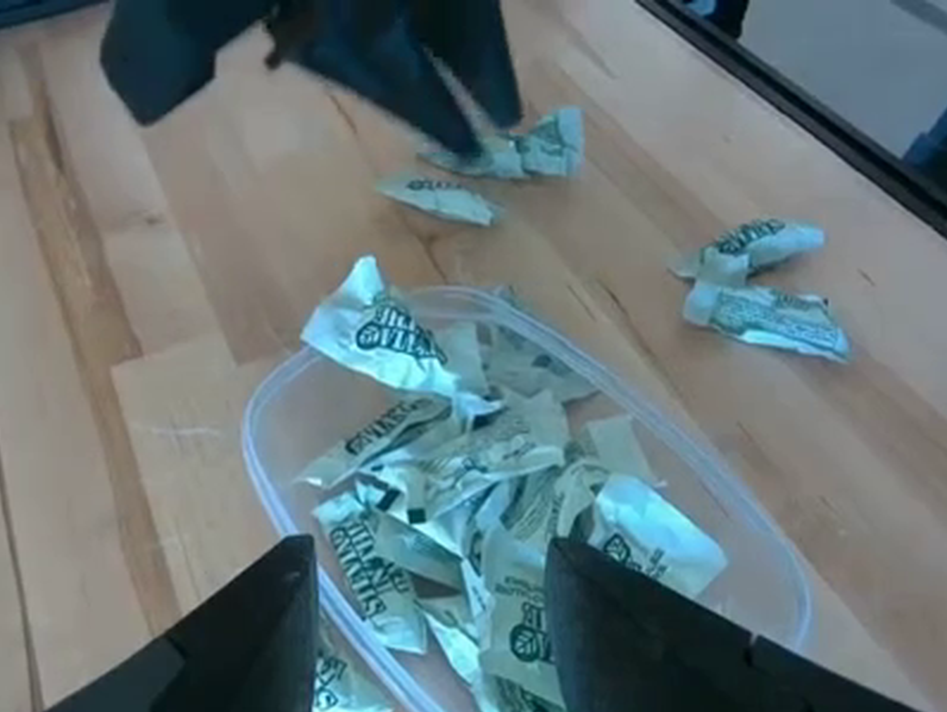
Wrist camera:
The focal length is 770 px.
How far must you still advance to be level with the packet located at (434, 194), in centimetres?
23.0 centimetres

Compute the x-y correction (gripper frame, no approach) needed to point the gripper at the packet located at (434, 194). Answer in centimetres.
1.8 centimetres to the right / 4.1 centimetres up

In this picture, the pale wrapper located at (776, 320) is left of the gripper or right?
right

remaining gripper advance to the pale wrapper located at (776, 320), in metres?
0.169 metres

